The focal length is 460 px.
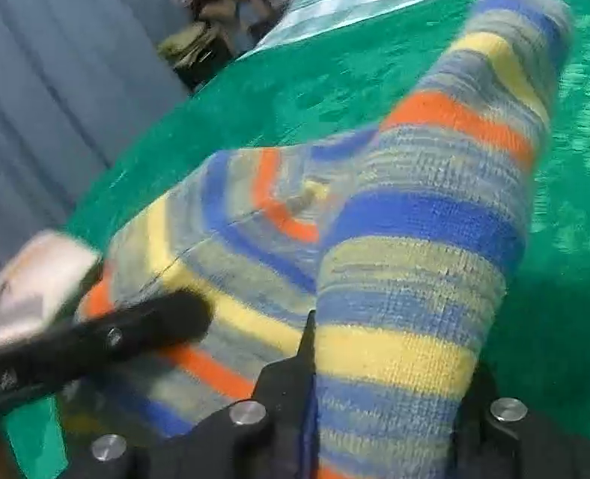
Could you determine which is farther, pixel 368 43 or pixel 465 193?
pixel 368 43

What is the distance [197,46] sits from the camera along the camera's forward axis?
203.8 cm

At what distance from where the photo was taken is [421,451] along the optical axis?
0.071 metres

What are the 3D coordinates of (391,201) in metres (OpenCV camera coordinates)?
(0.019, -0.007, 0.089)

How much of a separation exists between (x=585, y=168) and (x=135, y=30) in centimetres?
203.2

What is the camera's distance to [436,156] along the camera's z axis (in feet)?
0.288

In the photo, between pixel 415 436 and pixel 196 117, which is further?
pixel 196 117

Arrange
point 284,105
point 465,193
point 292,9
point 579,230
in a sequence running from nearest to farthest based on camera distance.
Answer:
point 465,193 < point 579,230 < point 284,105 < point 292,9

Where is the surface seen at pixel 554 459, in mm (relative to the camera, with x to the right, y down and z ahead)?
(40, 37, 60)

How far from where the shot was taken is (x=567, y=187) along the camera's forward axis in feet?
1.036

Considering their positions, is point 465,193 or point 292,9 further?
point 292,9

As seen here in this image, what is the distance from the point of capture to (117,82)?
1.859 meters

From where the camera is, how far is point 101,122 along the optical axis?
184.5cm

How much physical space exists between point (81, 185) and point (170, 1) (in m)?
0.970

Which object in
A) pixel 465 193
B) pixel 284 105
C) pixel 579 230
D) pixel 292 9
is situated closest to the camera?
pixel 465 193

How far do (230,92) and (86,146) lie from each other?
1041 millimetres

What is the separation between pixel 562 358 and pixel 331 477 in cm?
21.7

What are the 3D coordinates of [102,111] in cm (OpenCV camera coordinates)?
(-85.2, -53.2, 184.3)

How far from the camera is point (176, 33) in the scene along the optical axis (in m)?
2.049

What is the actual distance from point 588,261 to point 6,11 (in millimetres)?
2090

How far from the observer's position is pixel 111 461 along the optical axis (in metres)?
0.070

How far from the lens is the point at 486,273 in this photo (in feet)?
0.268
